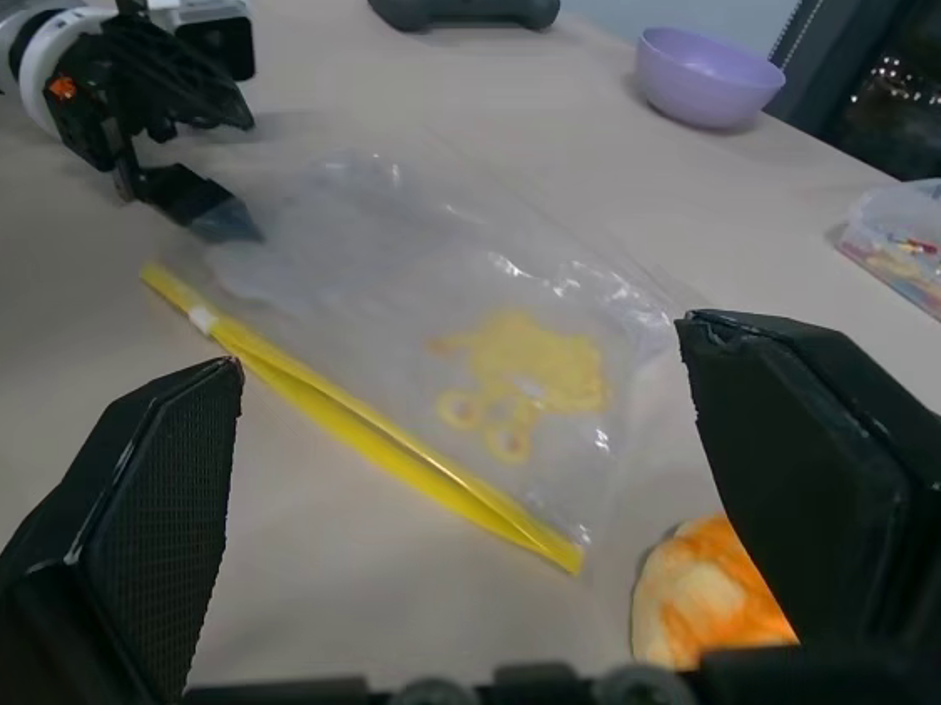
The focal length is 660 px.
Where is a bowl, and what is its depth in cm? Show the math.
Location: (707, 76)
Opposite edges: (636, 61), (768, 103)
Size in the image = √((768 − 636)² + (103 − 61)²) = 139 px
Physical size ≈ 11.8 cm
Distance = focal length × physical size / size in the image = 660 × 11.8 / 139 = 56.0 cm
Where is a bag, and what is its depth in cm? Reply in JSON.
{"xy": [440, 338], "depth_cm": 30.7}
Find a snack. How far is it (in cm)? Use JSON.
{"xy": [699, 613], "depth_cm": 21.6}
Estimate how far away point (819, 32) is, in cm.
76.3
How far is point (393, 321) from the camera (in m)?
0.31
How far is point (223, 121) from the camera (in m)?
0.28
